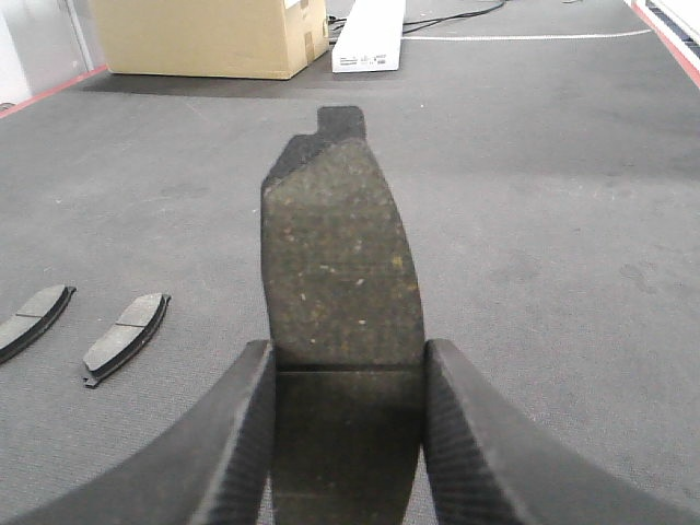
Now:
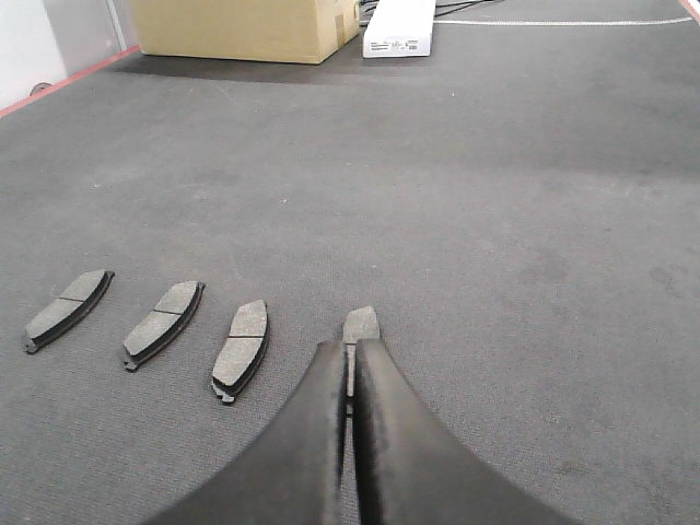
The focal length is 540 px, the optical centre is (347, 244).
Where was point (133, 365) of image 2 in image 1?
[94, 381]
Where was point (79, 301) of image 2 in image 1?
[36, 317]
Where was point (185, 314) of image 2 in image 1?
[149, 327]
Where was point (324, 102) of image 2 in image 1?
[294, 115]
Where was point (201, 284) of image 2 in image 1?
[166, 296]
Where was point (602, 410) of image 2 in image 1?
[578, 406]
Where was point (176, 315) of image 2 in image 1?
[139, 328]
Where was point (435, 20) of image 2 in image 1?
[403, 36]
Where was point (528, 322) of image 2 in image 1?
[502, 321]
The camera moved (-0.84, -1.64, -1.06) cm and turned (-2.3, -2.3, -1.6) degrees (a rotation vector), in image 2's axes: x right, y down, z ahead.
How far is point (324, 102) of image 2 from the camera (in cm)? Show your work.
In image 1: (294, 115)
Lens distortion: small
Without the rotation = (294, 115) rotated by (2.3, 2.3, 1.6) degrees = (319, 91)
Shift in y = 91 − 102 = -11 px
Pixels from centre = 91 − 244 = -153 px
Depth = (focal length × move down − pixels from centre × move ahead) ÷ shift = (540 × (-1.64) − (-153) × (-1.06)) ÷ (-11) = (-885.6 − 162.18) ÷ (-11) = -1047.78 ÷ (-11) = 95.3 cm
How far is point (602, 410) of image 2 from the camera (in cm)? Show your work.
In image 1: (578, 406)
Lens distortion: small
Without the rotation = (578, 406) rotated by (2.3, 2.3, 1.6) degrees = (597, 392)
Shift in y = 392 − 410 = -18 px
Pixels from centre = 392 − 244 = 148 px
Depth = (focal length × move down − pixels from centre × move ahead) ÷ shift = (540 × (-1.64) − 148 × (-1.06)) ÷ (-18) = (-885.6 − (-156.88)) ÷ (-18) = -728.72 ÷ (-18) = 40.5 cm
